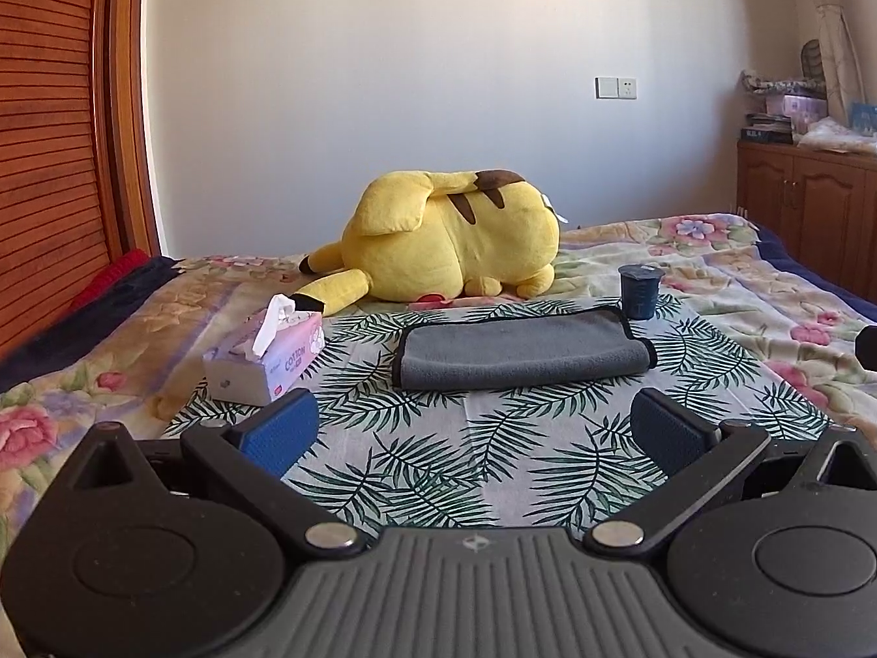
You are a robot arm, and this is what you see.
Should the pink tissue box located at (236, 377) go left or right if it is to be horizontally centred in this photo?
Right.
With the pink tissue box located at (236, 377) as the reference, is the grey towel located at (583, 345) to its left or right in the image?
Right.
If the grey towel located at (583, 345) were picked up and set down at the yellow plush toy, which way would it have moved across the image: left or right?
Left.
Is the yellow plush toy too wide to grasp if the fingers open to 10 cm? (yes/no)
Yes.
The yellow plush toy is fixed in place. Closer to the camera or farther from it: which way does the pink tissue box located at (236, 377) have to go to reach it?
Farther.
